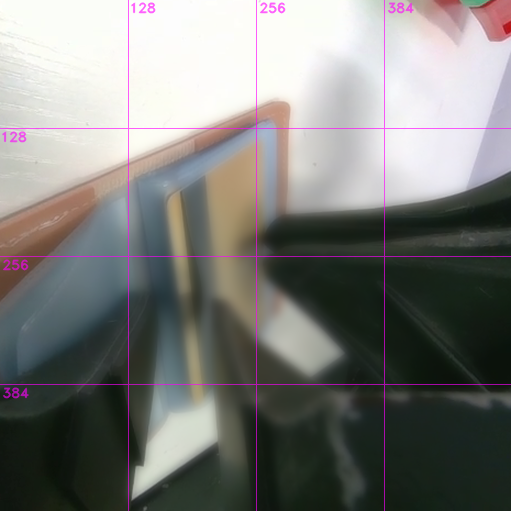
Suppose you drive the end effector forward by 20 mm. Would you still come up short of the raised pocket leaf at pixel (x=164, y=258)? No
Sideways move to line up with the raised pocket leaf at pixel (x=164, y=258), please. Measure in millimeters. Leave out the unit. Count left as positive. 5
